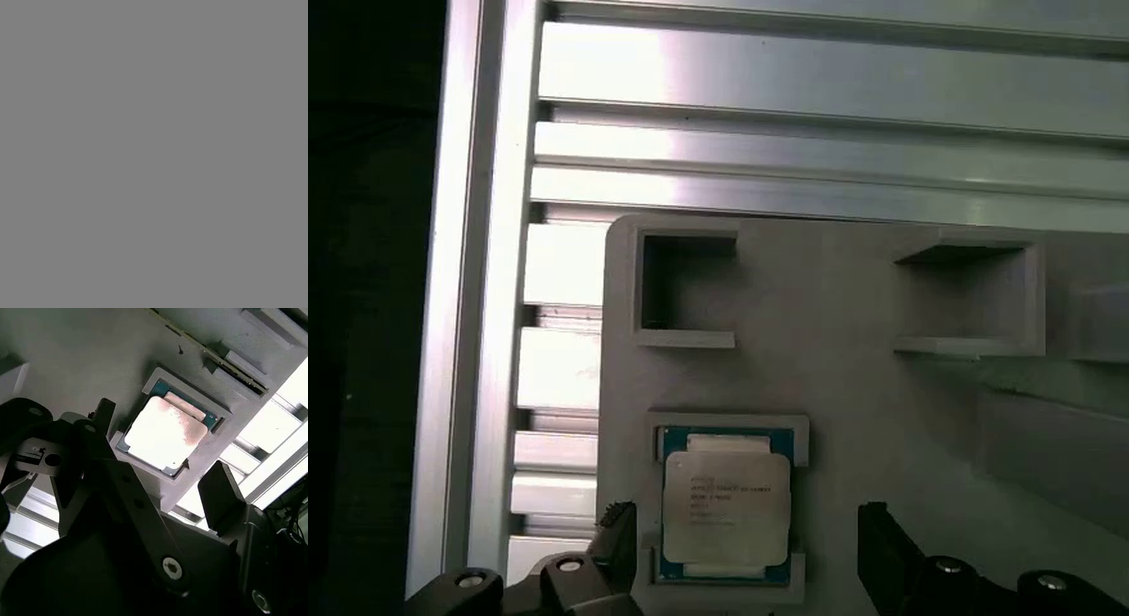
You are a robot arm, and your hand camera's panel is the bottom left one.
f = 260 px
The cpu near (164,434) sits 0.168 m from the camera.
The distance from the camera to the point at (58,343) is 0.153 m.
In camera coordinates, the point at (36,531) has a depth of 0.247 m.
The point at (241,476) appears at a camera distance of 0.214 m.
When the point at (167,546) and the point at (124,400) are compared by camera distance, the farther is the point at (124,400).
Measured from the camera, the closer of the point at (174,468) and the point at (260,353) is the point at (260,353).
